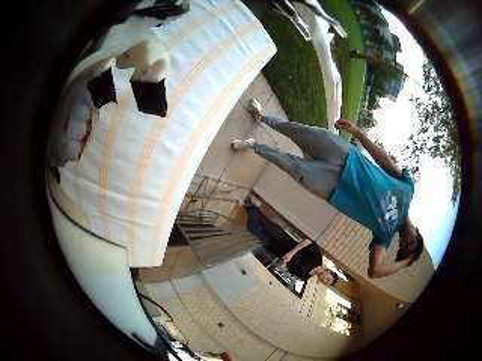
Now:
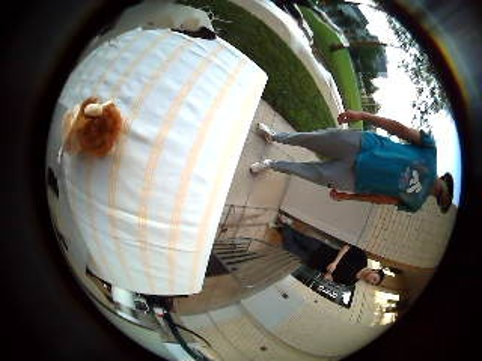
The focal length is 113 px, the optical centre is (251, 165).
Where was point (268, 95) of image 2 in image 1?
[271, 74]
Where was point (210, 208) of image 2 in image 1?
[174, 184]
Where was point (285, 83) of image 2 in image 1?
[292, 68]
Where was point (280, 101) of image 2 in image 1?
[281, 84]
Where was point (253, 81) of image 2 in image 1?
[257, 50]
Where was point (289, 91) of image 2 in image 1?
[294, 77]
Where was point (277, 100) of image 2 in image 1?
[279, 81]
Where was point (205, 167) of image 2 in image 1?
[174, 137]
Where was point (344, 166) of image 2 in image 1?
[323, 168]
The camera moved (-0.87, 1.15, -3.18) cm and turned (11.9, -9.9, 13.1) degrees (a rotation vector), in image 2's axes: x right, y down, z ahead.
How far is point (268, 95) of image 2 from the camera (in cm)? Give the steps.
Same point in image 1: (271, 74)
Lens distortion: too large to triangulate
Depth by eye ≈ 114.3 cm
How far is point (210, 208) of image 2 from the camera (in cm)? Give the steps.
Same point in image 1: (174, 184)
Lens distortion: too large to triangulate
Depth by eye ≈ 22.7 cm
